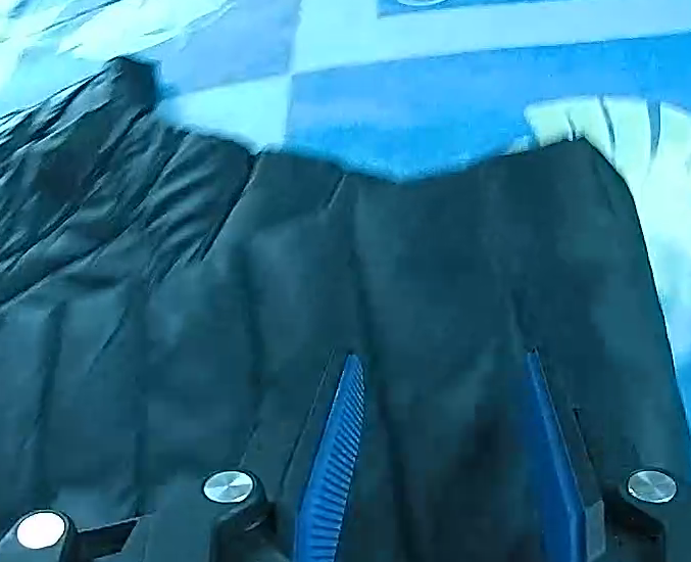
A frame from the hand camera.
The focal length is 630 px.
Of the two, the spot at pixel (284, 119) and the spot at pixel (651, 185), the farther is the spot at pixel (284, 119).
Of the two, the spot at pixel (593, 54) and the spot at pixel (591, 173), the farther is the spot at pixel (593, 54).
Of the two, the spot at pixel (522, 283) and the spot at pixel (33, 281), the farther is the spot at pixel (33, 281).
